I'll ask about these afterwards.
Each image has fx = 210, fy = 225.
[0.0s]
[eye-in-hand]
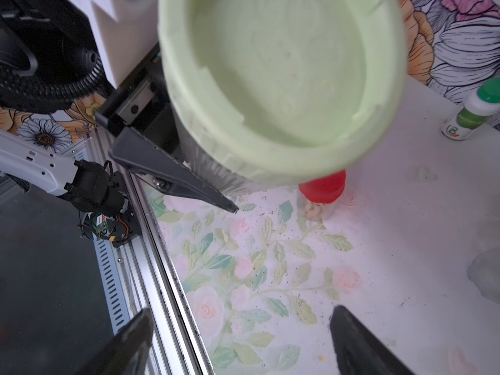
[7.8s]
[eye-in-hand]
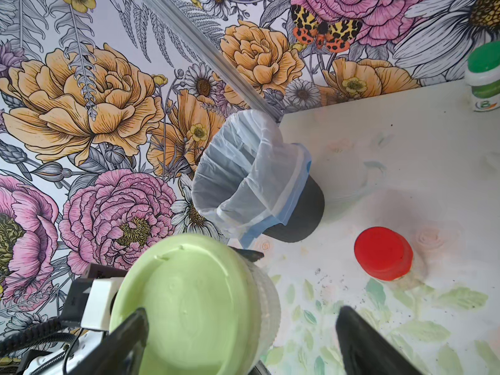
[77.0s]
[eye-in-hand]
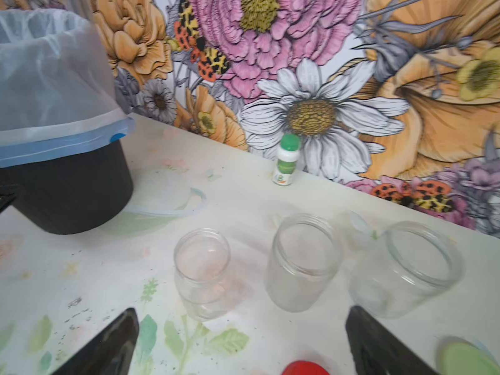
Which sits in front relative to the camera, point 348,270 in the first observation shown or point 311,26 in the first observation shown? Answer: point 311,26 in the first observation shown
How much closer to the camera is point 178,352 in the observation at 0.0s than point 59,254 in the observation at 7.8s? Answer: 6.8 inches
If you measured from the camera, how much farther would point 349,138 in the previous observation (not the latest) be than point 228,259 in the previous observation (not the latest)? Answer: 18.8 inches
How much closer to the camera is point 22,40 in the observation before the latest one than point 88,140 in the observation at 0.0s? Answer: 7.4 inches
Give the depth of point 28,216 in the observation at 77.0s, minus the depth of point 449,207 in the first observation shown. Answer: -3.9 inches
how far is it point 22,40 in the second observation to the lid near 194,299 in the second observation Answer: 27.3 inches
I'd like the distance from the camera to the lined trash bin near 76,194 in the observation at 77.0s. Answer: 12.0 inches
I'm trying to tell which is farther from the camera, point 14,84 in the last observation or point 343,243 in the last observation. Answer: point 343,243 in the last observation
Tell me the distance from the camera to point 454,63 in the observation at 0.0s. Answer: 18.3 inches
